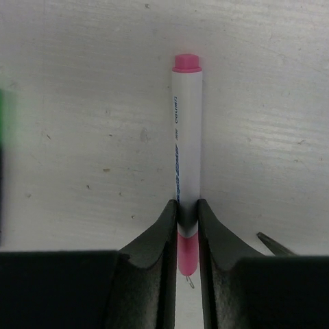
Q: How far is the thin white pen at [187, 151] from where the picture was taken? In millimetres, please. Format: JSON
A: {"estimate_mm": 131}
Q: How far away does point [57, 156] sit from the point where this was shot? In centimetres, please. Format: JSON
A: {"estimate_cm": 14.7}
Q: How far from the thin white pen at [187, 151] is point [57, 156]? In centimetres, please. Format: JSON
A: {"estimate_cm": 6.9}
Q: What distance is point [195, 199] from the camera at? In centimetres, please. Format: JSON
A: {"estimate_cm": 14.3}
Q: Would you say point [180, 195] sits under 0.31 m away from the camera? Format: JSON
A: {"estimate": true}
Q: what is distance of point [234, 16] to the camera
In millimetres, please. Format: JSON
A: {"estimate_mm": 111}
